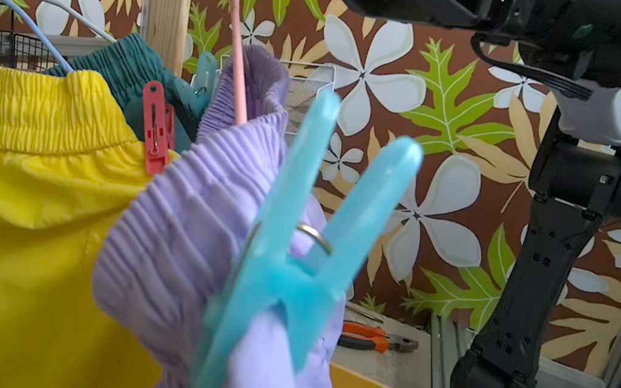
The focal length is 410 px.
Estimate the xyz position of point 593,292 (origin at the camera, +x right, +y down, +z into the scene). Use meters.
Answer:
(0.475, 0.151, 0.802)

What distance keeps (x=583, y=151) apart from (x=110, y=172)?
49.8cm

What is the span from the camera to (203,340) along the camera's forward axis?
0.08m

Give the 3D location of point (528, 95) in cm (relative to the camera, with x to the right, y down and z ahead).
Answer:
(35.8, -15.9, 73.5)

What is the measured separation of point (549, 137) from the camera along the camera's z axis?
20.32 inches

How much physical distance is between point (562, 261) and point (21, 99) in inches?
21.24

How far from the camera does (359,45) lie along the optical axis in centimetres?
77.7

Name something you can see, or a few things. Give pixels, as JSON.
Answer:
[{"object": "light blue clothespin", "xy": [300, 243]}]

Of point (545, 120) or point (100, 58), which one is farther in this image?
point (545, 120)

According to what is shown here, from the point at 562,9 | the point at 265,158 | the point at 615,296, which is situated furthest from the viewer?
the point at 615,296

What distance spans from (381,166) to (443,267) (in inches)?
32.03

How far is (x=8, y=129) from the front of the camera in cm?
21.8

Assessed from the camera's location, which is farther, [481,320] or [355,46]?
[481,320]

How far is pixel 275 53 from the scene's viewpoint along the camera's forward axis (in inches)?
32.41

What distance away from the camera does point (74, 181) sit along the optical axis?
0.708 feet

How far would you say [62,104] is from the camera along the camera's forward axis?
0.731ft

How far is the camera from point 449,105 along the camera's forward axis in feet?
2.52

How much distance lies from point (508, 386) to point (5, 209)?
53.9 cm
